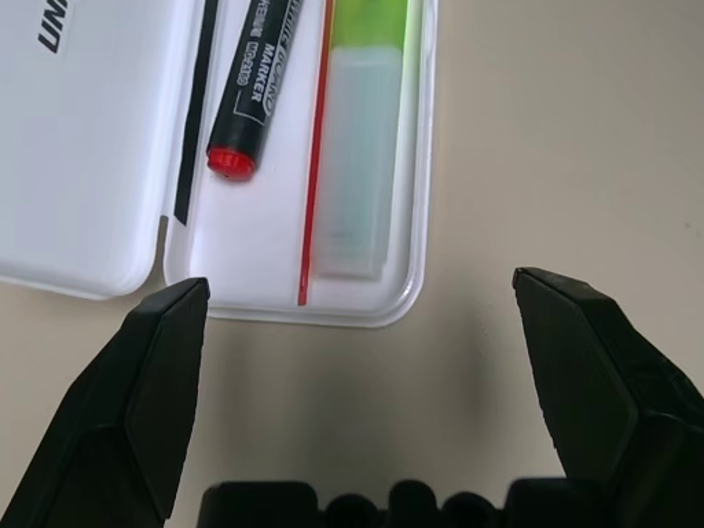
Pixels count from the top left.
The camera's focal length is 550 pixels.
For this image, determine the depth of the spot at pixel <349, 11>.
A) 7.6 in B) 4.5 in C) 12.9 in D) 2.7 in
A) 7.6 in

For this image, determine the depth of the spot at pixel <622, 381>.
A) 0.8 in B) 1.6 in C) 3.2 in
C) 3.2 in

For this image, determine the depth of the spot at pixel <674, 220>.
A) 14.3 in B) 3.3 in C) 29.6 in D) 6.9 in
D) 6.9 in

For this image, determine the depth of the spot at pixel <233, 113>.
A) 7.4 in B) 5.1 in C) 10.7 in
A) 7.4 in

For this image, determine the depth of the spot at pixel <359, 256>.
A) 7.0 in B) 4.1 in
A) 7.0 in

